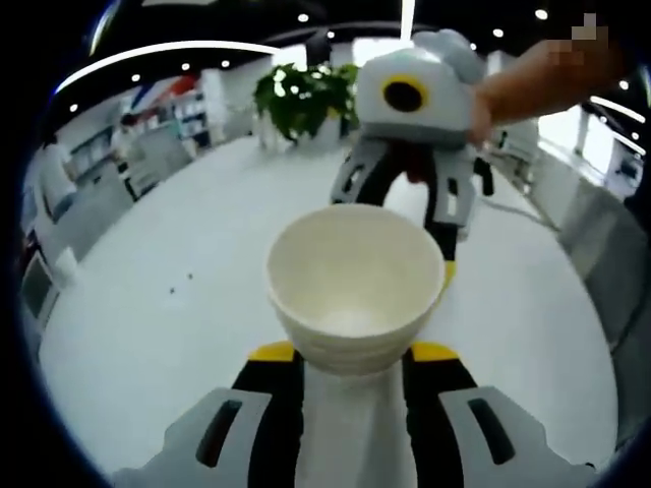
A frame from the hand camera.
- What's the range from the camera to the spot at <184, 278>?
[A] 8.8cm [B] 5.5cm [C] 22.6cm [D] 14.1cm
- [C] 22.6cm
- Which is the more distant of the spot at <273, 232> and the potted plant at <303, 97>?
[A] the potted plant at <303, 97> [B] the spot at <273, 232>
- [A] the potted plant at <303, 97>
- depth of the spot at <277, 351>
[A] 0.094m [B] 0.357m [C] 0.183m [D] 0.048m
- [A] 0.094m
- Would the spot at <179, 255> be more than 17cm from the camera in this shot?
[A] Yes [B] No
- [A] Yes
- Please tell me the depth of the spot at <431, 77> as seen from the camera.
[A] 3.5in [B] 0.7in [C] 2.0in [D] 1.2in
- [A] 3.5in
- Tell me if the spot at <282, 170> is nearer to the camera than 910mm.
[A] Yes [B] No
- [A] Yes
